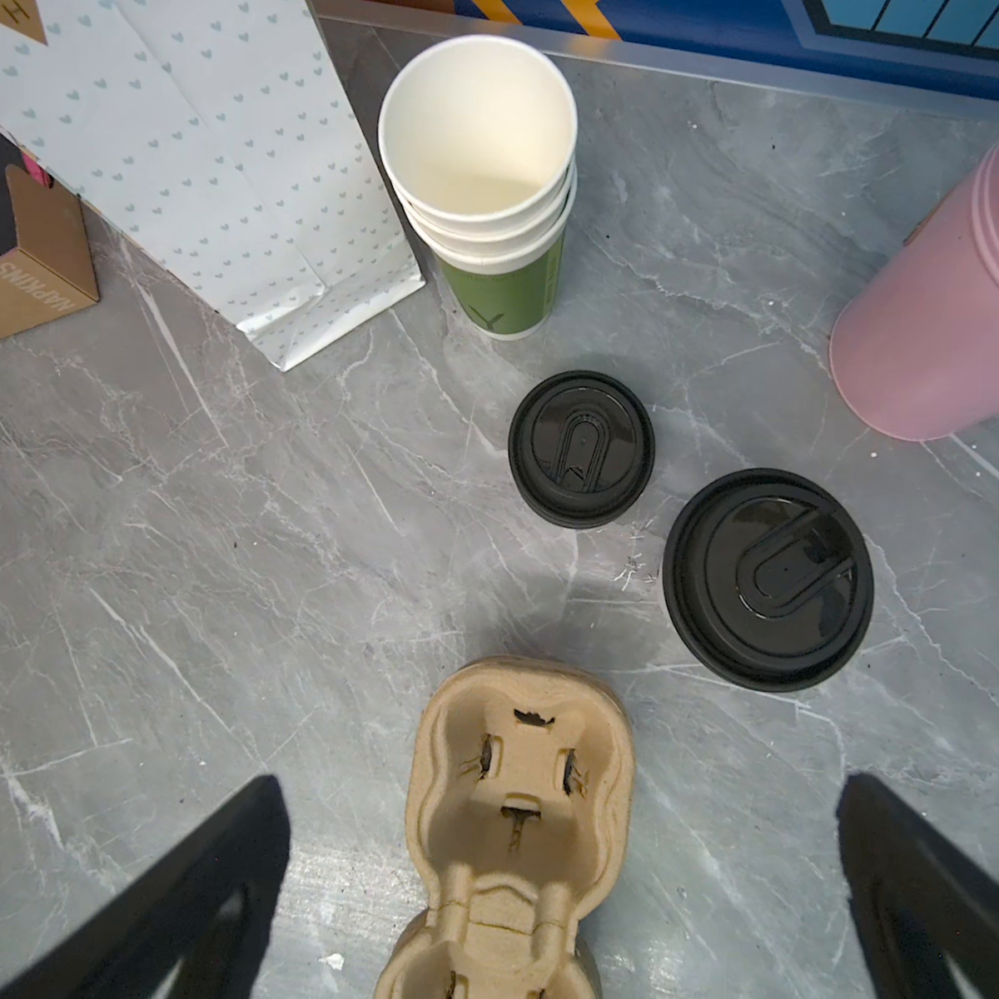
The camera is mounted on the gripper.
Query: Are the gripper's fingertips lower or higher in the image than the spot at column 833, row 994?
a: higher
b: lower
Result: a
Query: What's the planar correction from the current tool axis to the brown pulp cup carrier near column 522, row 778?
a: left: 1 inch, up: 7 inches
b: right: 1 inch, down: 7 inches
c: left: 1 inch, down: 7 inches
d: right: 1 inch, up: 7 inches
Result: c
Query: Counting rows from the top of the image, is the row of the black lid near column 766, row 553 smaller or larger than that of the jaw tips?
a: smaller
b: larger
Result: a
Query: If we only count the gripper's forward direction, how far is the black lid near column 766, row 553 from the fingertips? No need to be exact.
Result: 5 inches
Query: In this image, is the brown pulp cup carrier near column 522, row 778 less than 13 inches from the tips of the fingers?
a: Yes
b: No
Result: a
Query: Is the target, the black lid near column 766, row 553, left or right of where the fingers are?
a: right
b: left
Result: a
